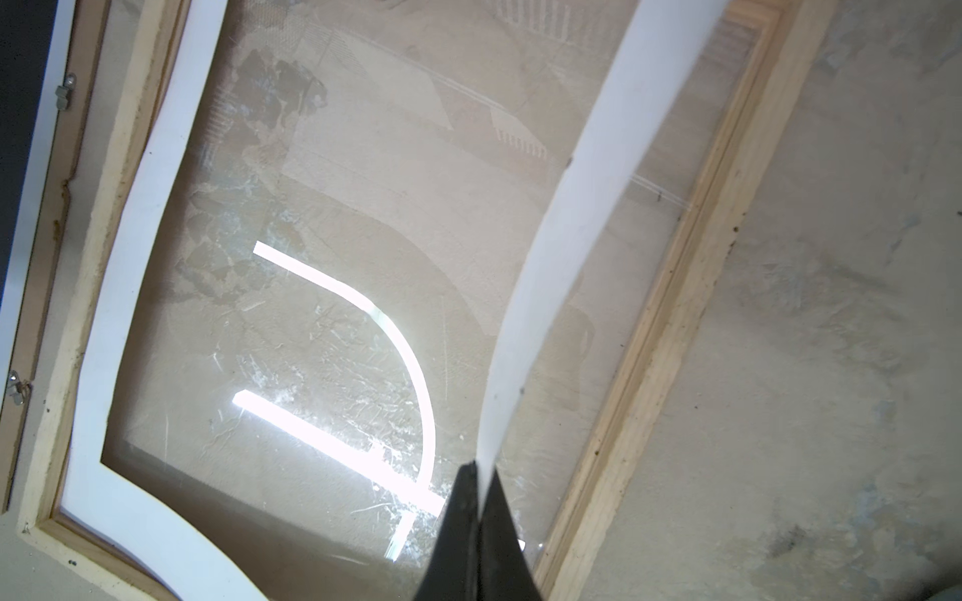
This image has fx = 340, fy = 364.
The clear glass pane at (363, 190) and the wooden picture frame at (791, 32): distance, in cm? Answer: 21.6 cm
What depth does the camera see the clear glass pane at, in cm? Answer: 19.8 cm
